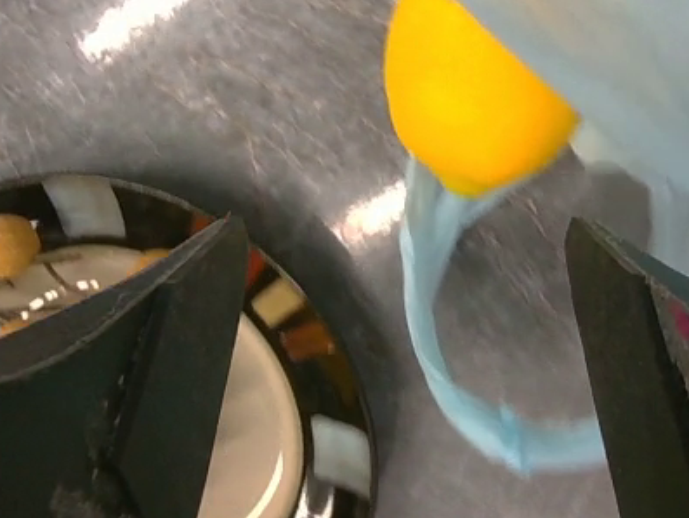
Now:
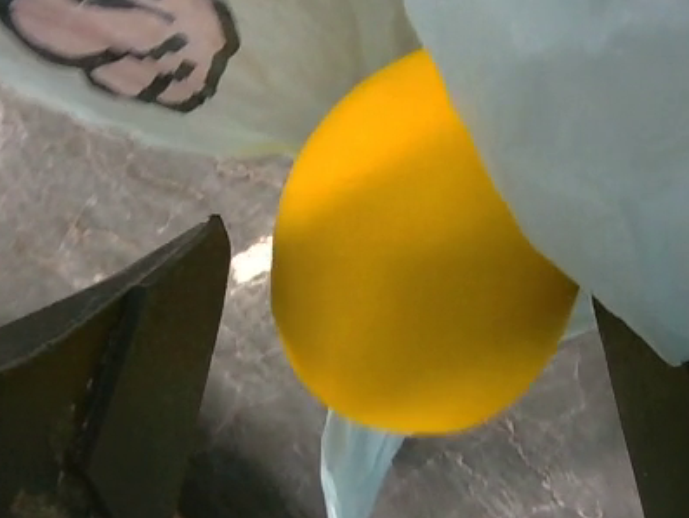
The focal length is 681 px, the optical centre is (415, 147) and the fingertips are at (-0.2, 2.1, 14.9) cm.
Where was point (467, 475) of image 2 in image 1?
[498, 250]
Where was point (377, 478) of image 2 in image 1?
[444, 250]
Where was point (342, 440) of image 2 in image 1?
[417, 216]
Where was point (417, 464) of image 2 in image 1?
[459, 246]
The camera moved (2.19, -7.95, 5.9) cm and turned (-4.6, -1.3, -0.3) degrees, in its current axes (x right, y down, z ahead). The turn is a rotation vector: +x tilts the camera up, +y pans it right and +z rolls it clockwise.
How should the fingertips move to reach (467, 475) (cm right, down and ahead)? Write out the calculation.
In image 1: (498, 250)
Lens distortion: small
With the camera's turn undone = (498, 250) rotated by (4.6, 1.3, 0.3) degrees = (513, 195)
Disparity in y = 195 - 475 = -280 px
Pixels from centre = 195 - 147 = 48 px
Depth = (focal length · move down - pixels from centre · move ahead) / disparity = (681 · (-7.95) - 48 · 5.9) / (-280) = (-5413.95 - 283.2) / (-280) = -5697.15 / (-280) = 20.3 cm
Right of the camera = (x - centre x) · depth / focal length = (467 - 415) · 20.3 / 681 = 1.6 cm
Down from the camera = (y - centre y) · depth / focal length = (475 - 147) · 20.3 / 681 = 9.8 cm
From the fingertips = (right, down, depth) - fingertips = (1.6, 9.8, 20.3) - (-0.2, 2.1, 14.9) = (1.8, 7.7, 5.4) cm
Would the fingertips close on that exact spot? no
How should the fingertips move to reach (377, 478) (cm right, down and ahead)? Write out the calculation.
In image 1: (444, 250)
Lens distortion: small
With the camera's turn undone = (444, 250) rotated by (4.6, 1.3, 0.3) degrees = (459, 195)
Disparity in y = 195 - 478 = -283 px
Pixels from centre = 195 - 147 = 48 px
Depth = (focal length · move down - pixels from centre · move ahead) / disparity = (681 · (-7.95) - 48 · 5.9) / (-283) = (-5413.95 - 283.2) / (-283) = -5697.15 / (-283) = 20.1 cm
Right of the camera = (x - centre x) · depth / focal length = (377 - 415) · 20.1 / 681 = -1.1 cm
Down from the camera = (y - centre y) · depth / focal length = (478 - 147) · 20.1 / 681 = 9.8 cm
From the fingertips = (right, down, depth) - fingertips = (-1.1, 9.8, 20.1) - (-0.2, 2.1, 14.9) = (-0.9, 7.7, 5.2) cm
Would the fingertips close on that exact spot? no
